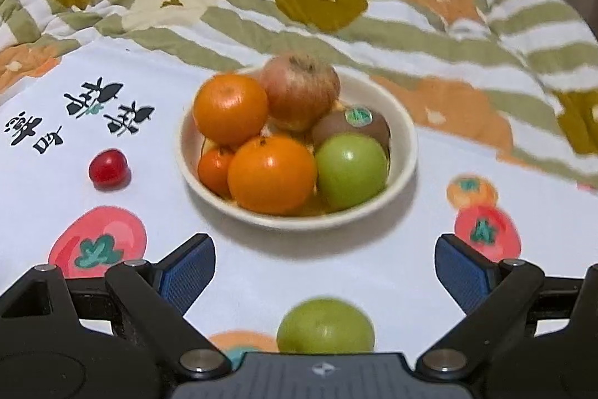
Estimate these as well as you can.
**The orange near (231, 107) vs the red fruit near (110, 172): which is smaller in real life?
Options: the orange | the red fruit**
the red fruit

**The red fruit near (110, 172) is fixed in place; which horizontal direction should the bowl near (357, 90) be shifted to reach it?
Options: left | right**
left

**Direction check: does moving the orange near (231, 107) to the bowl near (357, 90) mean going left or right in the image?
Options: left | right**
right

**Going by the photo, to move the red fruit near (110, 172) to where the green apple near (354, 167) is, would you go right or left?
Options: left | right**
right

